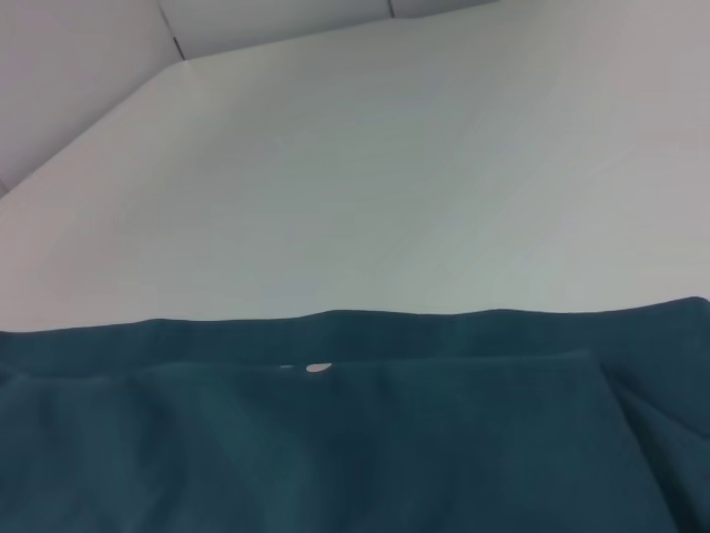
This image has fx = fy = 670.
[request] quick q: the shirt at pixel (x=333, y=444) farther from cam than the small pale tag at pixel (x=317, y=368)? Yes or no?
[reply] No
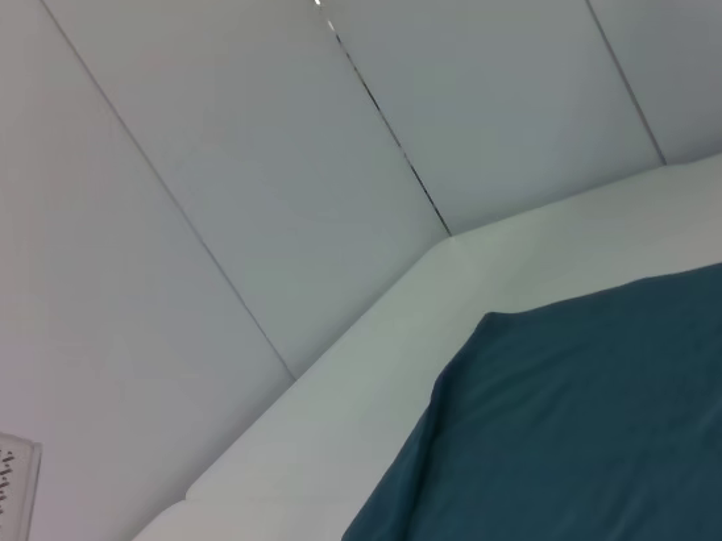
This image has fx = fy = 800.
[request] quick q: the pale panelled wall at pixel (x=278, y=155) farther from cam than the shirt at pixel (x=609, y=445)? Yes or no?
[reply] Yes
